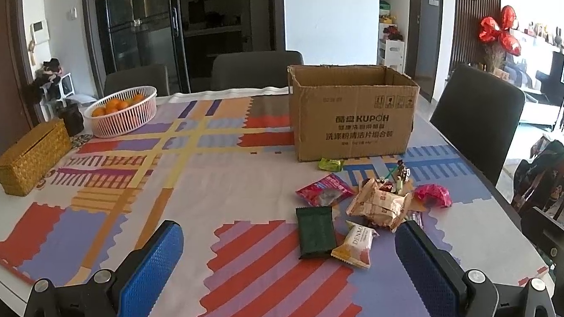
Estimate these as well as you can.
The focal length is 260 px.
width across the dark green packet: 5 cm
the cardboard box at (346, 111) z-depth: 43 cm
